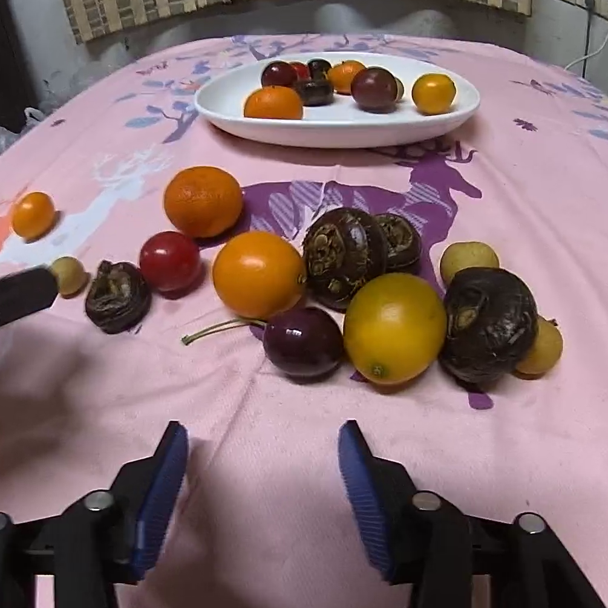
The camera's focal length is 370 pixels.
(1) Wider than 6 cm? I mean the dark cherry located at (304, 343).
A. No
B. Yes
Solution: A
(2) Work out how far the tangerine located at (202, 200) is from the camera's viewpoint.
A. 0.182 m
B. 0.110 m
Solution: A
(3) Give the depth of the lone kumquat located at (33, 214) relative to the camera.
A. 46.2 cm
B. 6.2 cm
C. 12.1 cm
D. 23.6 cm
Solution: D
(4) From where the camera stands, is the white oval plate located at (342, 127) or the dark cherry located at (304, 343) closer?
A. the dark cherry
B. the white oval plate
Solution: A
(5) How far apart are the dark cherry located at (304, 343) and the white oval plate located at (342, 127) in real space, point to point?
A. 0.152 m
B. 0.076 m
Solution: A
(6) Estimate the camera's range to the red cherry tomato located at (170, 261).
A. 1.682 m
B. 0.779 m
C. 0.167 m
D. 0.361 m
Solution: C
